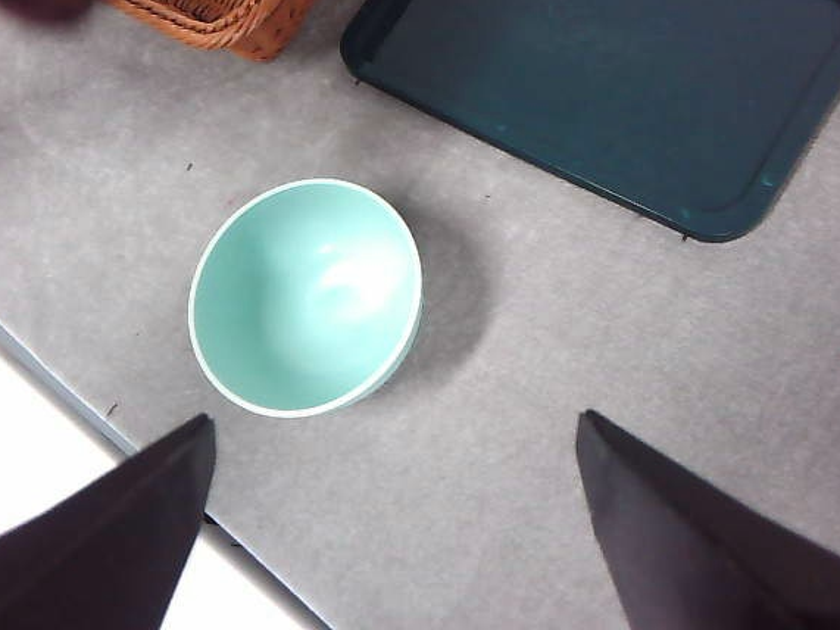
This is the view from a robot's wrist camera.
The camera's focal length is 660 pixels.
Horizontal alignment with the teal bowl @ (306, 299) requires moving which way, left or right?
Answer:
left
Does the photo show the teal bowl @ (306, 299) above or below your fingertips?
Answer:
above
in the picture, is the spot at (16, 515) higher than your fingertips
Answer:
no
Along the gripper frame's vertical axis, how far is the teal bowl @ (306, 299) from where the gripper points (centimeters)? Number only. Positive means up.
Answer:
-7.6
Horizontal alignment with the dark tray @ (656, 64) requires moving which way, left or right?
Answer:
right
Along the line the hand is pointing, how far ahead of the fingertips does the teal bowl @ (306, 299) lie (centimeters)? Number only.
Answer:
23.9
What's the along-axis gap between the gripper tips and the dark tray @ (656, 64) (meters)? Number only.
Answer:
0.277
